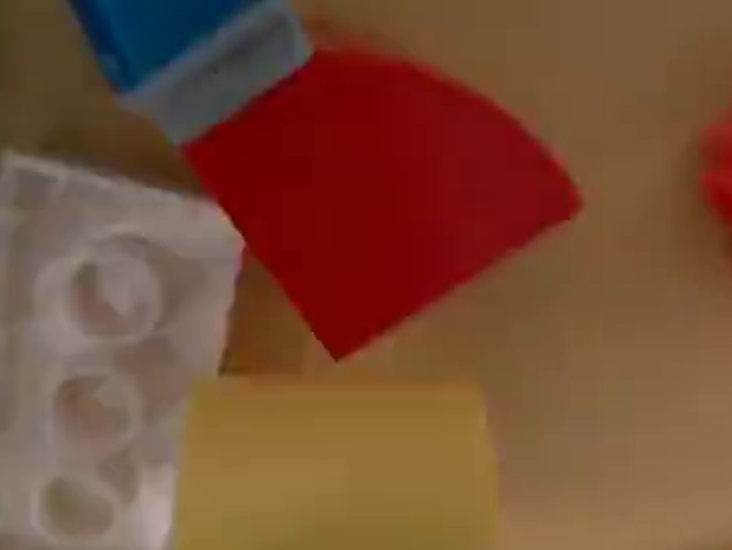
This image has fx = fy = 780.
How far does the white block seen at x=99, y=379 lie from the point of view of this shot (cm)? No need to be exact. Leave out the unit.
10
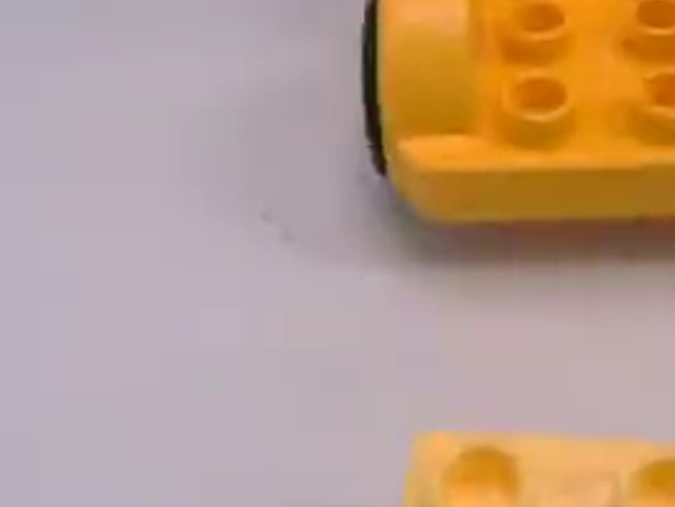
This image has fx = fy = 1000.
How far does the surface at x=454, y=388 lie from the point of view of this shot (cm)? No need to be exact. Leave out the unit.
12
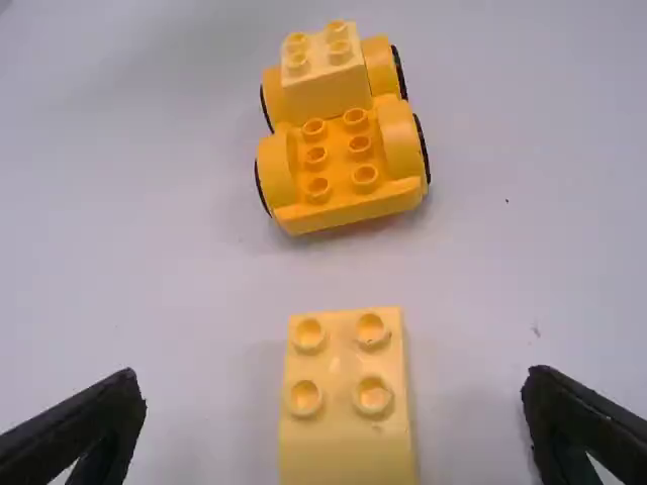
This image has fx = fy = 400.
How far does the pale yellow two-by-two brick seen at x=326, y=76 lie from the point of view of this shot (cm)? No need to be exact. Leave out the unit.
14
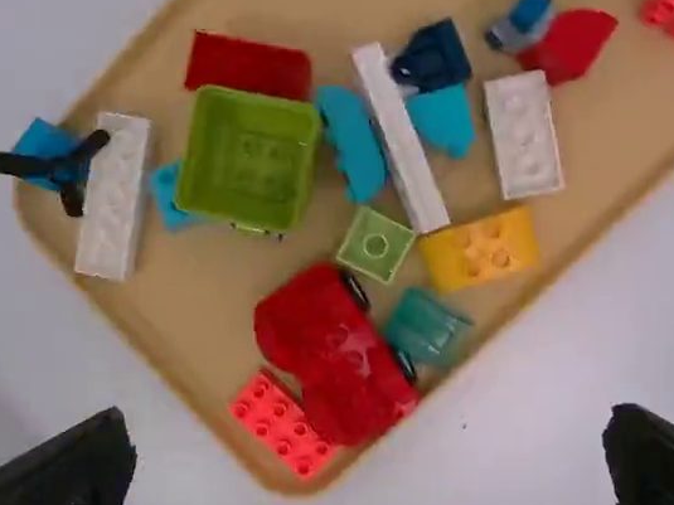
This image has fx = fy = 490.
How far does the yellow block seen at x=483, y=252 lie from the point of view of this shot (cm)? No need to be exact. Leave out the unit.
26
